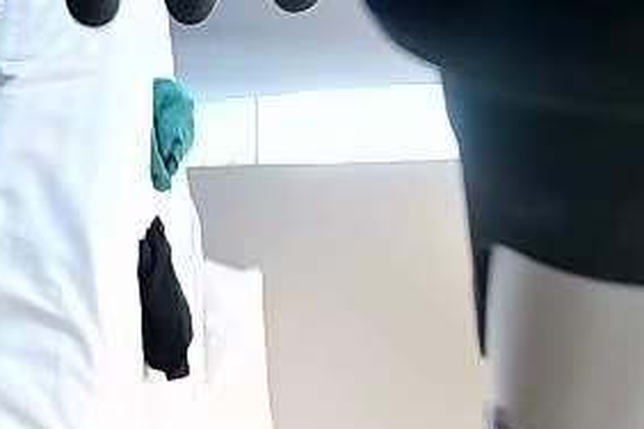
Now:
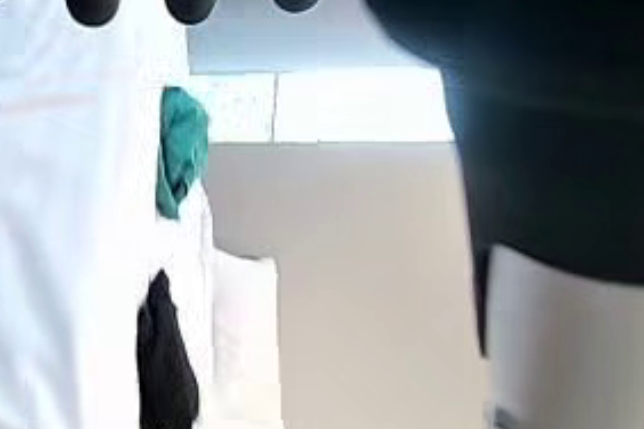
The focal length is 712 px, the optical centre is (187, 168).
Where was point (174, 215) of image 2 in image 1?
[167, 187]
